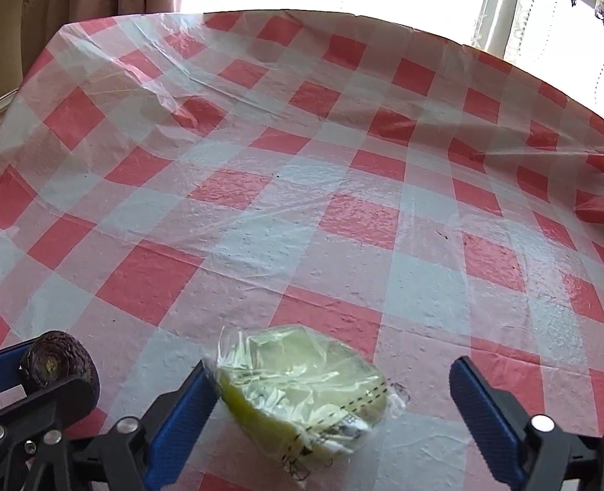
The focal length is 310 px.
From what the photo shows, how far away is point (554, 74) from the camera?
13.96 inches

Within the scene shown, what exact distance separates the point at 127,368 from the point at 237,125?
0.30 m

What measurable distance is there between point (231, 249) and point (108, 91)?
26.3 centimetres

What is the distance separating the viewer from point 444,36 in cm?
36.2

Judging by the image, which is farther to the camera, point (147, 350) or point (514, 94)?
point (514, 94)

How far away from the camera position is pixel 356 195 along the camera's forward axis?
0.26 meters

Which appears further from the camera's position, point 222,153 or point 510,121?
point 510,121

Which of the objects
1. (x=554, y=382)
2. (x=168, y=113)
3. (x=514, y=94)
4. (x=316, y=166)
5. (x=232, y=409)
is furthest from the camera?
(x=514, y=94)

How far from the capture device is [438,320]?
0.16m

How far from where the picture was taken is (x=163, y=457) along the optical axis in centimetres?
5.9

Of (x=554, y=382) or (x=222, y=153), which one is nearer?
(x=554, y=382)

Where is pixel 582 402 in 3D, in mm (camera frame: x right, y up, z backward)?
(183, -98, -114)

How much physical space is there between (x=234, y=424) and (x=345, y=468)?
0.05 metres

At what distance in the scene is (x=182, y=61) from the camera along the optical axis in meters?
0.35

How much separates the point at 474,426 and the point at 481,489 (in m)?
0.06

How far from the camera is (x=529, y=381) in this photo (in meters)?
0.13

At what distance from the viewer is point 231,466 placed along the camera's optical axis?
0.10 m

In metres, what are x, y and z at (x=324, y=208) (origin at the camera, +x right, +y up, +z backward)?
(0.017, 0.029, -0.239)

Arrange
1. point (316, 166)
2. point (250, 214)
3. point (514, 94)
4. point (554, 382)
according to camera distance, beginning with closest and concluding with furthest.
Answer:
point (554, 382)
point (250, 214)
point (316, 166)
point (514, 94)

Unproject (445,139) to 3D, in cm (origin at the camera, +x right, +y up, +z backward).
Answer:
(19.5, 15.4, -37.6)

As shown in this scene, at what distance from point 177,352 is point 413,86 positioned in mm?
450

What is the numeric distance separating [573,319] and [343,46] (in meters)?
0.47

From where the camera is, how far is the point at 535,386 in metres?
0.13
